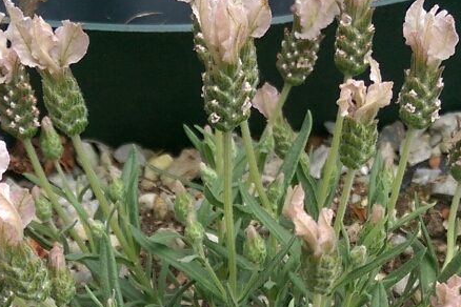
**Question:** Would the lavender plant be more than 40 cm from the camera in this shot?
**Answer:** yes

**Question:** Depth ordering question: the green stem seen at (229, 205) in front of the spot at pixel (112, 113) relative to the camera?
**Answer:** yes

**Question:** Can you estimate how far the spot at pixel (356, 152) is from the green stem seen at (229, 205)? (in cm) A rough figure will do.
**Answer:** 6 cm

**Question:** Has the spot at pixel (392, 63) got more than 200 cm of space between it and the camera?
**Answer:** no

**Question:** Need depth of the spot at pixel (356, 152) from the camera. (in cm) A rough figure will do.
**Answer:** 53 cm

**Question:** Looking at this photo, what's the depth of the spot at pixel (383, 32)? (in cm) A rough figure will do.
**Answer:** 80 cm

